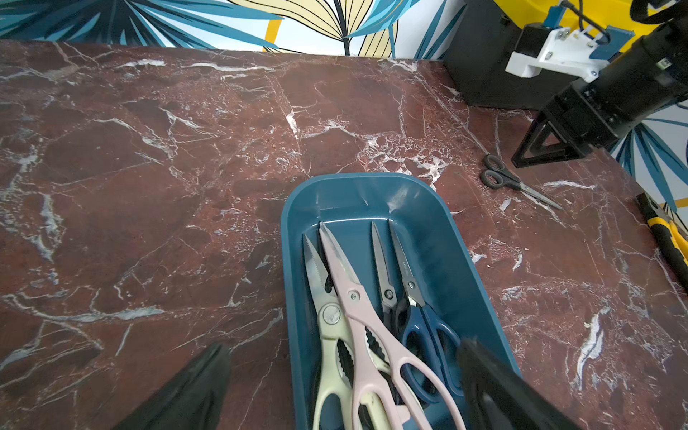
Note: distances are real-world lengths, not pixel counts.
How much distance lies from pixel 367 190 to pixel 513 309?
21.7 cm

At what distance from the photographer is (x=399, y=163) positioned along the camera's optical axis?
0.35 meters

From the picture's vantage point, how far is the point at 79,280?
0.668 ft

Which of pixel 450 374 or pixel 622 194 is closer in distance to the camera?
pixel 450 374

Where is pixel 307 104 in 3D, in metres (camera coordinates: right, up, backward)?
(-0.055, 0.158, -0.371)

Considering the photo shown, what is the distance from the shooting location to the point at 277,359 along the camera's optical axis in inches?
8.21

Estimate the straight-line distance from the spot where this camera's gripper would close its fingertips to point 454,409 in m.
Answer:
0.14

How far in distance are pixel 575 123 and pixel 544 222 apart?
0.543 feet

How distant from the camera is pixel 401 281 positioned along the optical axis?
0.26 metres

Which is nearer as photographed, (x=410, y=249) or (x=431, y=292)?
(x=431, y=292)

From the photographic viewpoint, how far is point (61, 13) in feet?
1.06

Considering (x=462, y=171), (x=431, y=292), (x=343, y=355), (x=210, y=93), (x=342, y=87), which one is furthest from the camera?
(x=342, y=87)

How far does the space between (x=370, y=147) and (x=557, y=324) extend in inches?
12.22

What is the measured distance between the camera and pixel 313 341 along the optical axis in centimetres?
21.5

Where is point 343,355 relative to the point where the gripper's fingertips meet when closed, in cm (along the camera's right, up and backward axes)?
(0.0, -6.2, -10.8)

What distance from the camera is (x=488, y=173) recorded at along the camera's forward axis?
1.256ft

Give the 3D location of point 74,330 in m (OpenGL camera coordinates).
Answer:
(-0.211, -0.085, -0.188)

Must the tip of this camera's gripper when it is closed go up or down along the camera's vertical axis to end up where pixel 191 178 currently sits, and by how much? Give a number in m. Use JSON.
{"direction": "up", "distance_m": 0.087}

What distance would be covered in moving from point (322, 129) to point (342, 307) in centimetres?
23.9

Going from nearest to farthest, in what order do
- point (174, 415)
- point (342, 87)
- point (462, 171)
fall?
point (174, 415), point (462, 171), point (342, 87)

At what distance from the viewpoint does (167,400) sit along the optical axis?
65 mm

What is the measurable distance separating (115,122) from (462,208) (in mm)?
450

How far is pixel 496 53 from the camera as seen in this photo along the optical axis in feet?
1.29

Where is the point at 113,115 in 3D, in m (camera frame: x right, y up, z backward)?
(-0.274, 0.109, -0.287)

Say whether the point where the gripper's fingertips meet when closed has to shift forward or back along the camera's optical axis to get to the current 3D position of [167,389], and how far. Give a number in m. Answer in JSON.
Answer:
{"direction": "back", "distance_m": 0.027}

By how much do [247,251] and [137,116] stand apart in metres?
0.22

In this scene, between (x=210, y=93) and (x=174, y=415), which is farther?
(x=210, y=93)
